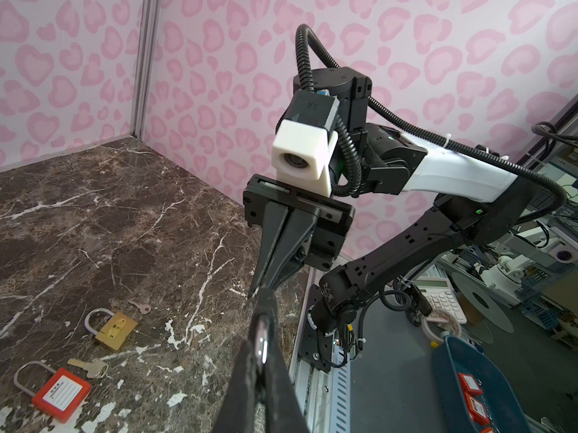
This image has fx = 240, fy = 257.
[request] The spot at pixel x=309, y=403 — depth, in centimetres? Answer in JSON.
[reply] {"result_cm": 44}
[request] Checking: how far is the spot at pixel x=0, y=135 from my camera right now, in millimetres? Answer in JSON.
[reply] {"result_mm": 438}
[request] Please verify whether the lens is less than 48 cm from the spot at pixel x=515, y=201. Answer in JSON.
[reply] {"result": true}
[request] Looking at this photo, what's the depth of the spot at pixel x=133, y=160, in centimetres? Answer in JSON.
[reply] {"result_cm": 67}
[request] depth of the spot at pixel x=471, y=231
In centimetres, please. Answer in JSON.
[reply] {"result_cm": 41}
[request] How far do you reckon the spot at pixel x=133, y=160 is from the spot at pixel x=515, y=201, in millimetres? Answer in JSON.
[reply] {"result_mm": 830}
